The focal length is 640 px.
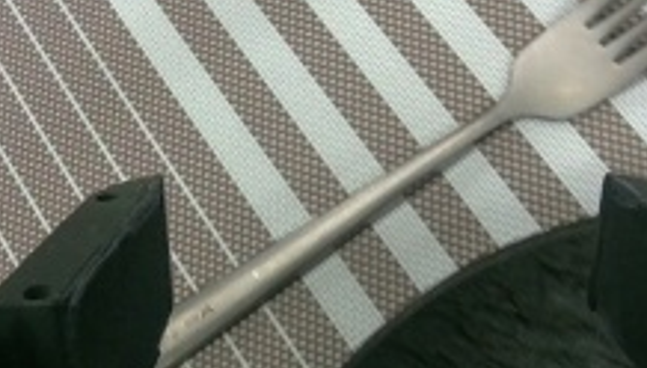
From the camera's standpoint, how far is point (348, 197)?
16.7 centimetres

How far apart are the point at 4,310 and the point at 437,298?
90 mm

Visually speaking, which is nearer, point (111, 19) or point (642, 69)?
point (642, 69)

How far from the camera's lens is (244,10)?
179 mm

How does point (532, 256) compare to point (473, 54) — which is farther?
point (473, 54)

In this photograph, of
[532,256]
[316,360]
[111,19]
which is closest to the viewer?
[532,256]

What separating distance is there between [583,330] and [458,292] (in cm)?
2.9

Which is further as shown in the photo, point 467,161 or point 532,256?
point 467,161

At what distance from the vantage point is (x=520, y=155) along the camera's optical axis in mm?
163

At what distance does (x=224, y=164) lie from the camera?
0.17 meters

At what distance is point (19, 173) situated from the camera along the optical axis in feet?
0.59

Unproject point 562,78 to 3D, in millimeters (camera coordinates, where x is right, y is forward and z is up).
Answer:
(61, 163, 27)

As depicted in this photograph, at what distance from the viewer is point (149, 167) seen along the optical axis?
175mm

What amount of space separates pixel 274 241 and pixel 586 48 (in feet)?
0.31

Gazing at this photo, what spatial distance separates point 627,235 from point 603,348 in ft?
0.20

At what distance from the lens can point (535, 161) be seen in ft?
0.53

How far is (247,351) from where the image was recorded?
6.46 inches

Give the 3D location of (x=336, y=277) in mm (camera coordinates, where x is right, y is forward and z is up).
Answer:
(3, 164, -24)

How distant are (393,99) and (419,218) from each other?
1.26 inches

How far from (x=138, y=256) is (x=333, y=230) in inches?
3.22

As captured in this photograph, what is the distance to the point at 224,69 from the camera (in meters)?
0.18

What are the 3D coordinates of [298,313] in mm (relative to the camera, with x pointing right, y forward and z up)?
(-6, 164, -33)

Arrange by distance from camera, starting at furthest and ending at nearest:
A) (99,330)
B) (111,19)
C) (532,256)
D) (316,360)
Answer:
(111,19) > (316,360) > (532,256) > (99,330)
